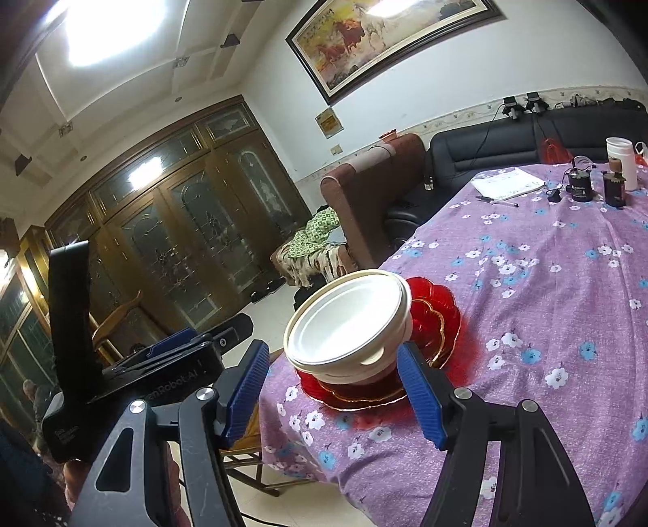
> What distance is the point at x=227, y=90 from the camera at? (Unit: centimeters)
Maybe 256 cm.
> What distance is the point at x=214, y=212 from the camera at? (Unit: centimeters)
Maybe 280 cm.
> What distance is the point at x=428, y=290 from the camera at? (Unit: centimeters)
Maybe 30 cm.
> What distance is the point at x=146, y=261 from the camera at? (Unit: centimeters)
Maybe 236 cm.
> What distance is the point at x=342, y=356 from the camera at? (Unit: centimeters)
Maybe 20 cm.
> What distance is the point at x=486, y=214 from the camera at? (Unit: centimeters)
Maybe 45 cm.
